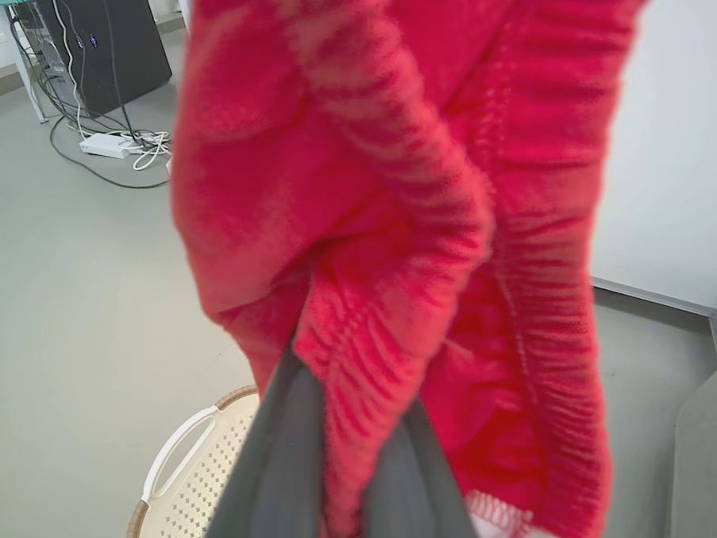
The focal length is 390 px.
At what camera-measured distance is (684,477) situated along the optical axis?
0.378 m

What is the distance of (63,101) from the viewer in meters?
1.496

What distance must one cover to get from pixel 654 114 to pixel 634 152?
55 mm

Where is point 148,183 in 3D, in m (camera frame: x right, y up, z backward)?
(-0.635, 0.259, -1.135)

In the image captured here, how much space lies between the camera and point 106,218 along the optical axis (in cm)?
102.1

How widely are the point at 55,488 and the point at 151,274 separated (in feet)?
1.449

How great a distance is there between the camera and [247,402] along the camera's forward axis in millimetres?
469

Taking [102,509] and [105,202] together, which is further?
[105,202]

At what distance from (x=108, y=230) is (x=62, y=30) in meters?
0.908

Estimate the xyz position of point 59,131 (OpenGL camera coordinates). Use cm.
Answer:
(-120.9, 55.5, -147.8)

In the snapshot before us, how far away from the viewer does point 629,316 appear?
0.704m

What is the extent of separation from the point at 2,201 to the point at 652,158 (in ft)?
5.310

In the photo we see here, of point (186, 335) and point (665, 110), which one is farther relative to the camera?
point (186, 335)

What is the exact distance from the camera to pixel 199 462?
0.446 m

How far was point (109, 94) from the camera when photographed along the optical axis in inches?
61.06

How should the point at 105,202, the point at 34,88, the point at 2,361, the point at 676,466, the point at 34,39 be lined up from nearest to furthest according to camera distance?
the point at 676,466
the point at 2,361
the point at 105,202
the point at 34,39
the point at 34,88

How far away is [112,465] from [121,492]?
0.157 feet

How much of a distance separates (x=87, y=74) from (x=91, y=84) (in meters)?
0.042

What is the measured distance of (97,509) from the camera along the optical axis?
51.3cm

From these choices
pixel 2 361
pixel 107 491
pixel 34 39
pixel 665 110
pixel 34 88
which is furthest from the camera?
pixel 34 88

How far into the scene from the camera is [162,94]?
70.76 inches

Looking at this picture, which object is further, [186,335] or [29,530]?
[186,335]

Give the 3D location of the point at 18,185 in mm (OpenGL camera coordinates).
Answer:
(-1115, 273, -1194)
